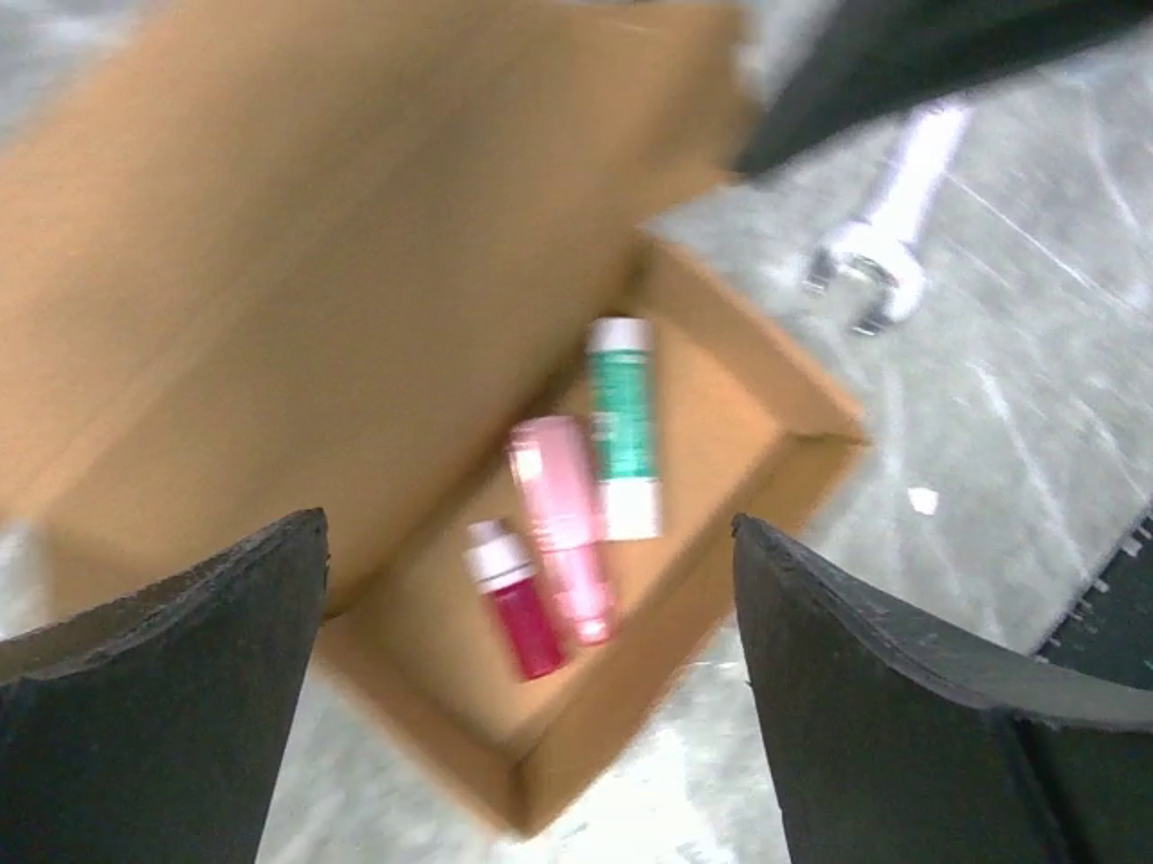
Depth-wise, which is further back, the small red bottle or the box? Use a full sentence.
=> Seen from the camera, of the small red bottle and the box the further one is the small red bottle.
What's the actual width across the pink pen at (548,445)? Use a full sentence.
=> From the image, the width of the pink pen at (548,445) is estimated at 0.025 meters.
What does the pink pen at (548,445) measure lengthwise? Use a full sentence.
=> Taking its longest dimension, the pink pen at (548,445) measures about 0.085 meters.
